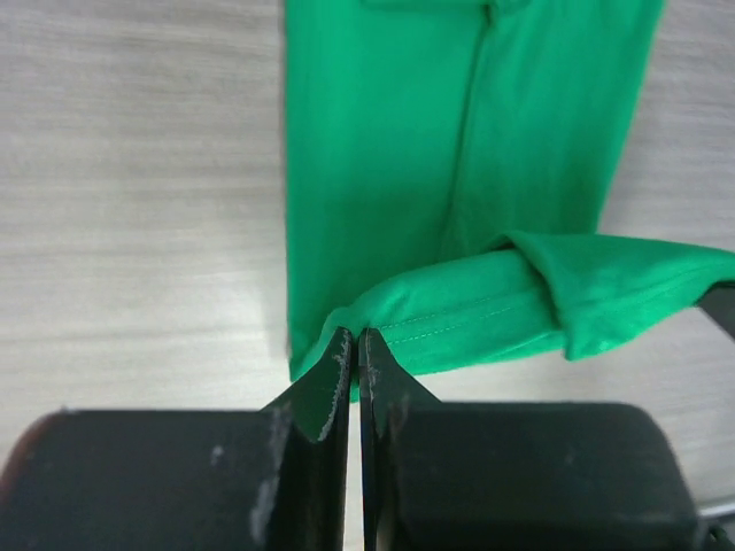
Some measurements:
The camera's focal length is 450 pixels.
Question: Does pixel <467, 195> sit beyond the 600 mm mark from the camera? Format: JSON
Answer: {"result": false}

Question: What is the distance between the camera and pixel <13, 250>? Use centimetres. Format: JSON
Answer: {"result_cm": 21.1}

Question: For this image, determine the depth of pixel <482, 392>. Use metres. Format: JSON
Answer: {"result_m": 0.321}

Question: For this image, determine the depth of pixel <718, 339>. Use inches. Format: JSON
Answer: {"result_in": 14.3}

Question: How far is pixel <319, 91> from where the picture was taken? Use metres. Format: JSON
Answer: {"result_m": 0.216}

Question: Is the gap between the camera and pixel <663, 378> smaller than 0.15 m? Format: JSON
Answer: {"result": false}

